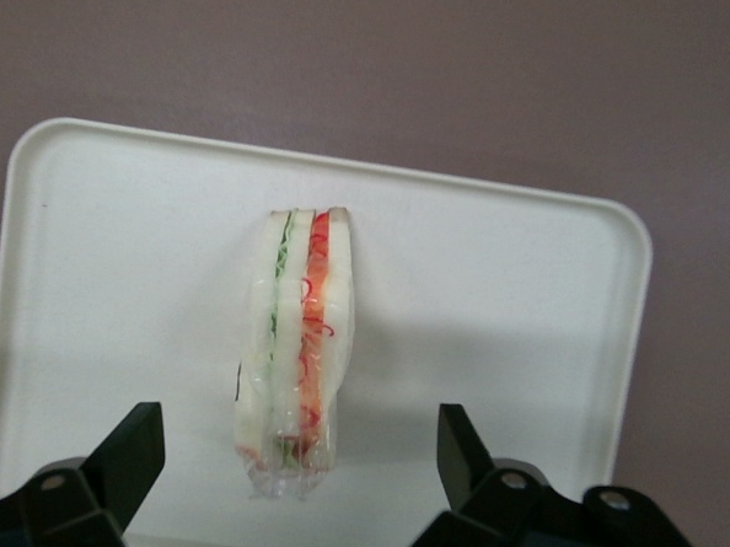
Need the vertical delta between the gripper's pointing axis and the tray @ (103, 264) in end-effector coordinates. Report lengths in inches.
=> 1.1 inches up in the wrist view.
